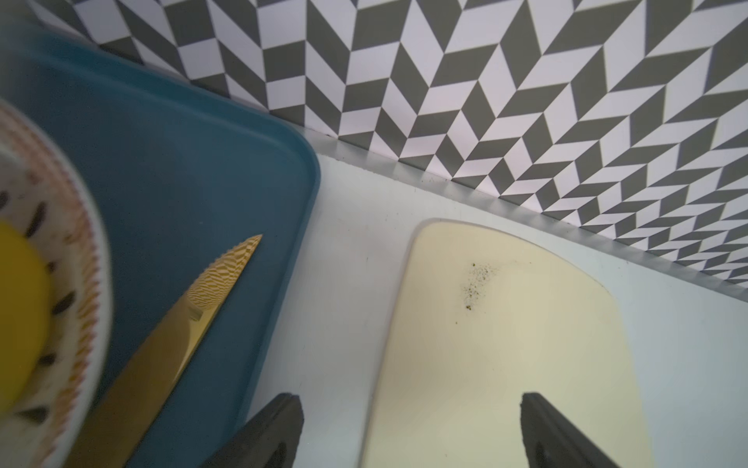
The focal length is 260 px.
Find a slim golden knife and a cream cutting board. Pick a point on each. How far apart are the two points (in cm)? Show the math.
Slim golden knife: pixel (174, 344), depth ≈ 12.7 cm
Cream cutting board: pixel (505, 344), depth ≈ 19.1 cm
Offset across the image ≈ 19.1 cm
Depth offset = 19.1 - 12.7 = 6.4 cm
Distance = sqrt(offset across the image^2 + depth offset^2) = sqrt(19.1^2 + 6.4^2) = 20.1 cm
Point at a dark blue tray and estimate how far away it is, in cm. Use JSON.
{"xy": [182, 170], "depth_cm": 16.5}
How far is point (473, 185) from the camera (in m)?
0.26
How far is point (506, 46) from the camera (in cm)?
16.1
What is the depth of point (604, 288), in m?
0.26
